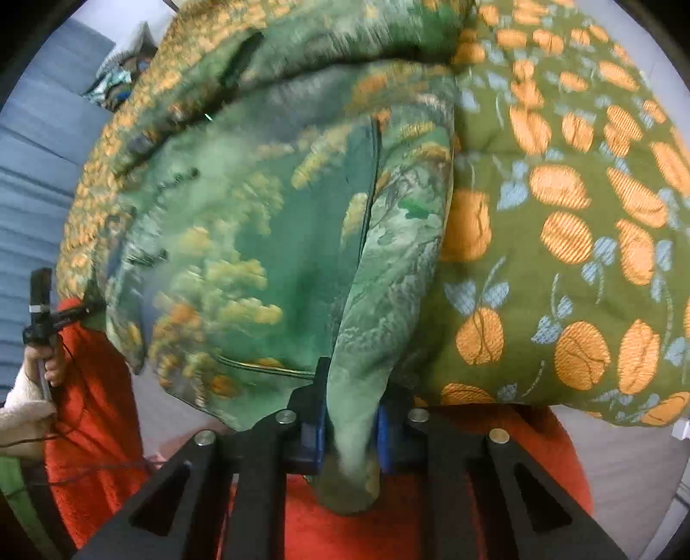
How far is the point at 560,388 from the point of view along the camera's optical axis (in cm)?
10.0

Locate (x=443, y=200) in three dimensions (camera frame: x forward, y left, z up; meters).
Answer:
(0.104, -0.041, 0.041)

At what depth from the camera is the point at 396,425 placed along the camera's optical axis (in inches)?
2.93

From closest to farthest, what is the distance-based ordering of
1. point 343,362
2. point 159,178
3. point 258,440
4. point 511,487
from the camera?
point 511,487
point 258,440
point 343,362
point 159,178

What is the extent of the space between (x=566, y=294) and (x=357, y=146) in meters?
0.14

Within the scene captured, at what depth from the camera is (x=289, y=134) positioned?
17.8 cm

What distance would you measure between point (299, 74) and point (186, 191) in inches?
6.62

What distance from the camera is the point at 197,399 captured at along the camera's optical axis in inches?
6.96

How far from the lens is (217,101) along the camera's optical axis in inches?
8.92

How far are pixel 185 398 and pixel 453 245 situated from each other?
231mm

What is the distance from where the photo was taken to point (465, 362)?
0.12 meters

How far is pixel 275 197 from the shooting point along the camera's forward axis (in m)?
0.16

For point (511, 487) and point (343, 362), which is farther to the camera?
point (343, 362)

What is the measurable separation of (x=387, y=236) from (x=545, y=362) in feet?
0.33

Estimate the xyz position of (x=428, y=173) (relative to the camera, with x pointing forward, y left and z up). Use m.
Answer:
(0.106, -0.036, 0.055)

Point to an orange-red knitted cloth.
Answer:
[95,409]

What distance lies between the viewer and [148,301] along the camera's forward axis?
21.7 centimetres

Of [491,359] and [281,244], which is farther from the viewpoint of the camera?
[281,244]
